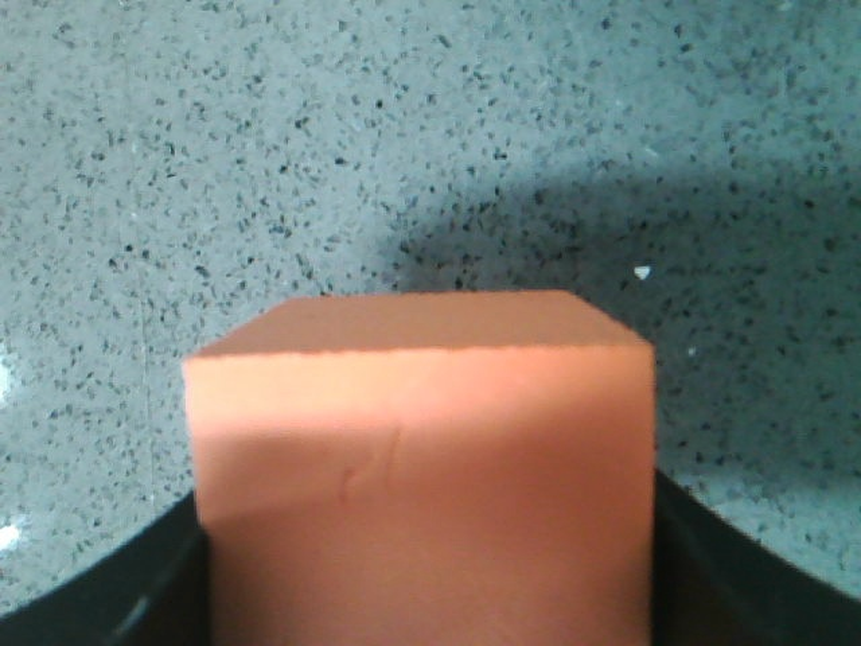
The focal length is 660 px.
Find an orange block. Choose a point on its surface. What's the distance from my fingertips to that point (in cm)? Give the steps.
Where the fingertips would meet: pixel (443, 489), depth ≈ 11.7 cm
Orange block: pixel (425, 464), depth ≈ 8.5 cm
Forward = object depth − fingertip depth = 8.5 − 11.7 = -3.2 cm
Right of the fingertips ≈ -0.3 cm
Down from the fingertips ≈ -1.2 cm
Total distance = √(forward² + right² + down²) = √((-3.2)² + (-0.3)² + (-1.2)²) = 3.4 cm
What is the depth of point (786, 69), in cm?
14.9
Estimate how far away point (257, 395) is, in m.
0.085
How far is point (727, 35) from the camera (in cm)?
15.0
